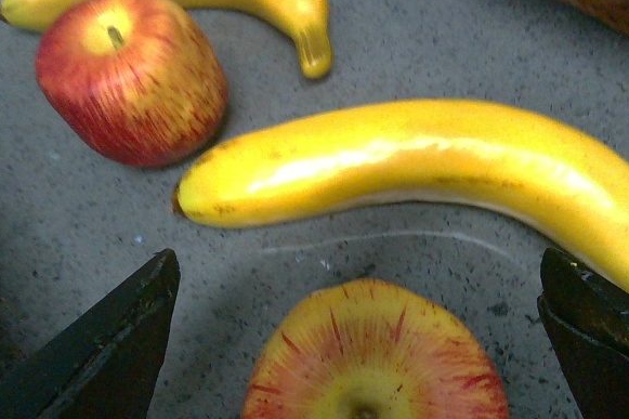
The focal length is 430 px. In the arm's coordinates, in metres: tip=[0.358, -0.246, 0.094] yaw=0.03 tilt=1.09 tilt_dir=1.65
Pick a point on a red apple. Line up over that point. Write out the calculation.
Red apple: pixel (372, 366)
Where the gripper would land: (350, 276)
Error right in the picture ~ 0.004 m
Error up in the picture ~ -0.022 m
Picture right, in the arm's axes = (cos(yaw), sin(yaw)) = (cos(0.03), sin(0.03)) = (1.000, 0.030)
Picture up, in the arm's axes = (-sin(yaw), cos(yaw)) = (-0.030, 1.000)
Move = error right * picture right + error up * picture up = 0.004 * (1.000, 0.030) + (-0.022) * (-0.030, 1.000) = (0.005, -0.022) m
New position = tip + move = (0.358, -0.246) + (0.005, -0.022) = (0.363, -0.268) m
Distance to move = sqrt(0.005**2 + (-0.022)**2) = 0.023 m
Lined up before the move (within 0.02 m)? 0.023 >= 0.02, so no
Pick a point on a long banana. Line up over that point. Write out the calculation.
Long banana: pixel (422, 165)
Where the gripper would land: (350, 276)
Error right in the picture ~ 0.028 m
Error up in the picture ~ 0.049 m
Picture right, in the arm's axes = (cos(yaw), sin(yaw)) = (cos(0.03), sin(0.03)) = (1.000, 0.030)
Picture up, in the arm's axes = (-sin(yaw), cos(yaw)) = (-0.030, 1.000)
Move = error right * picture right + error up * picture up = 0.028 * (1.000, 0.030) + 0.049 * (-0.030, 1.000) = (0.027, 0.050) m
New position = tip + move = (0.358, -0.246) + (0.027, 0.050) = (0.385, -0.196) m
Distance to move = sqrt(0.027**2 + 0.050**2) = 0.057 m
Lined up before the move (within 0.02 m)? 0.057 >= 0.02, so no
